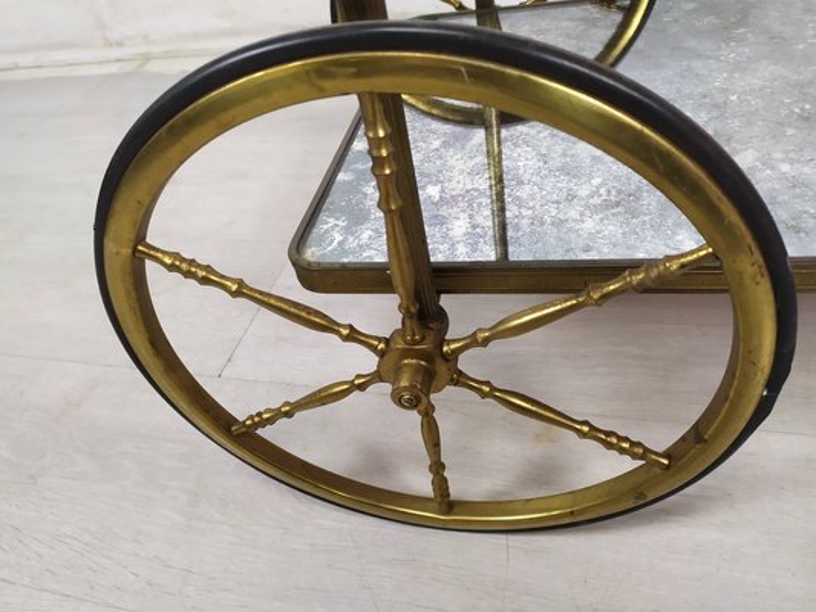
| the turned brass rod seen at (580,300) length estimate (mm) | 126 |
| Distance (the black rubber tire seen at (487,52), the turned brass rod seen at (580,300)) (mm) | 141 |
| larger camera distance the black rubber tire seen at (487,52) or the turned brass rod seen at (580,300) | turned brass rod |
